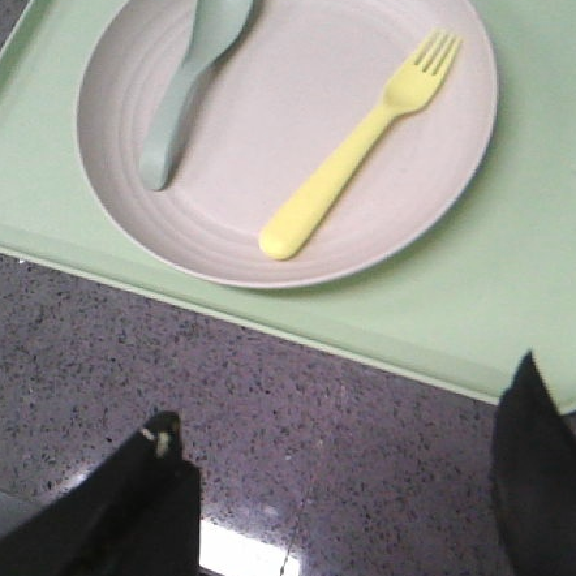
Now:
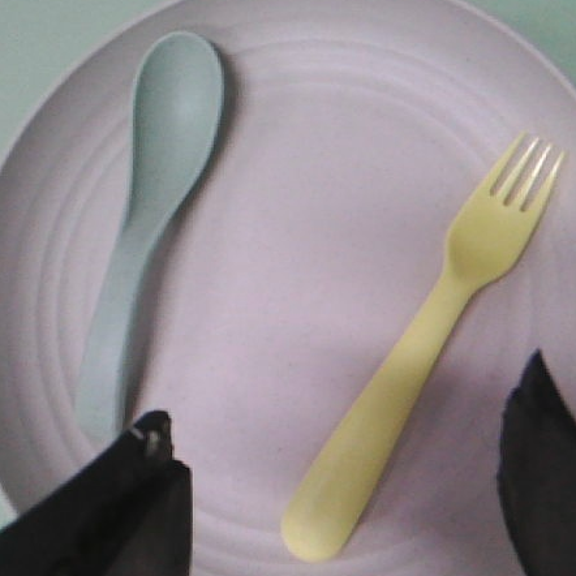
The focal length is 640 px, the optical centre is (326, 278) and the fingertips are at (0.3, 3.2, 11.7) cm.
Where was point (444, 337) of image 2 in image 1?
[373, 140]
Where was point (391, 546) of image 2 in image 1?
[325, 257]
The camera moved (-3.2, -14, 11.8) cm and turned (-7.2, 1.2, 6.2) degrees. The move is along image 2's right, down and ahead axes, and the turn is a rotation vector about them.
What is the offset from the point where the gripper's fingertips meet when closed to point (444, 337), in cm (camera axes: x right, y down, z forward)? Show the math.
In image 1: (373, 140)
Lens distortion: small
With the camera's turn undone = (373, 140) rotated by (7.2, -1.2, -6.2) degrees = (341, 50)
Shift in y = 50 - 337 = -287 px
Pixels from centre = 50 - 278 = -228 px
Depth = (focal length * move down - pixels from centre * move ahead) / shift = (640 * (-14) - (-228) * 11.8) / (-287) = (-8960 - (-2690.4)) / (-287) = -6269.6 / (-287) = 21.8 cm
Right of the camera = (x - centre x) * depth / focal length = (444 - 326) * 21.8 / 640 = 4.0 cm
Down from the camera = (y - centre y) * depth / focal length = (337 - 278) * 21.8 / 640 = 2.0 cm
Offset = (right, down, depth) - fingertips = (4.0, 2.0, 21.8) - (0.3, 3.2, 11.7) = (3.7, -1.2, 10.1) cm
Between the fingers? no
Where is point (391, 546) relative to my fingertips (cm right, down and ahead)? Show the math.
In image 1: (325, 257)
Lens distortion: small
With the camera's turn undone = (325, 257) rotated by (7.2, -1.2, -6.2) degrees = (305, 177)
Shift in y = 177 - 546 = -369 px
Pixels from centre = 177 - 278 = -101 px
Depth = (focal length * move down - pixels from centre * move ahead) / shift = (640 * (-14) - (-101) * 11.8) / (-369) = (-8960 - (-1191.8)) / (-369) = -7768.2 / (-369) = 21.1 cm
Right of the camera = (x - centre x) * depth / focal length = (391 - 326) * 21.1 / 640 = 2.1 cm
Down from the camera = (y - centre y) * depth / focal length = (546 - 278) * 21.1 / 640 = 8.8 cm
Offset = (right, down, depth) - fingertips = (2.1, 8.8, 21.1) - (0.3, 3.2, 11.7) = (1.8, 5.6, 9.4) cm
Between the fingers? no
